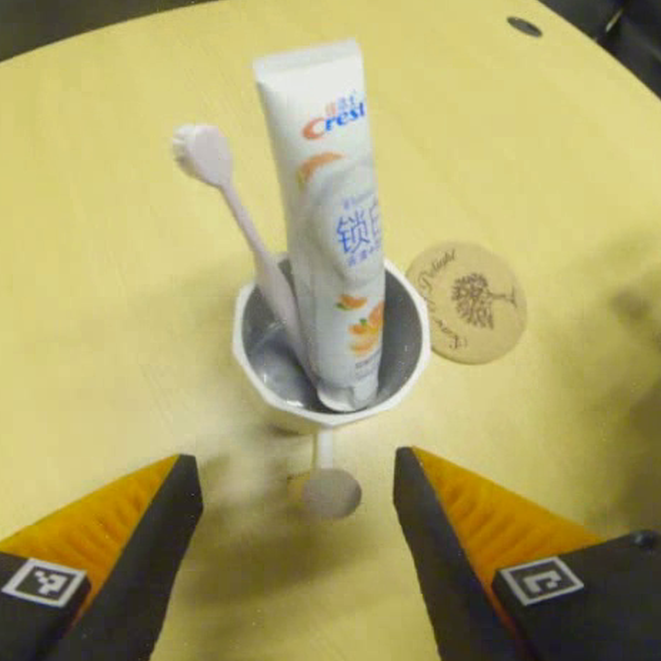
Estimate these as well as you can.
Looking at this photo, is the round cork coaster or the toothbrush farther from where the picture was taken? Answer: round cork coaster
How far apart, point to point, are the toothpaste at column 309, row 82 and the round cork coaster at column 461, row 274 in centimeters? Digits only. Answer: 22.6
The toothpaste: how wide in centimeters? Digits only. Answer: 3.1
